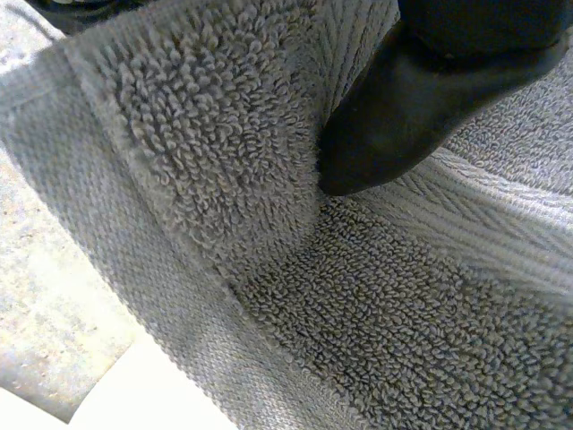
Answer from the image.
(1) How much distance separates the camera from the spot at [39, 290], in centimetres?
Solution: Along the camera's viewing axis, the spot at [39, 290] is 47.2 cm out.
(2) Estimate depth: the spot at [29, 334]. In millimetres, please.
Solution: The distance from the camera to the spot at [29, 334] is 470 mm.
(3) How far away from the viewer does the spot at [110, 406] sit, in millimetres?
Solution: The distance from the camera to the spot at [110, 406] is 408 mm.
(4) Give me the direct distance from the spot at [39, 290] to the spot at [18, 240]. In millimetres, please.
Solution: The 3D distance between the spot at [39, 290] and the spot at [18, 240] comes to 73 mm.
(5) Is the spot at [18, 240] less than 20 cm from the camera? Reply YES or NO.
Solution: NO.
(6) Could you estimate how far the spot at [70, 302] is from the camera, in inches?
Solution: In this image, the depth of the spot at [70, 302] is roughly 19.1 in.
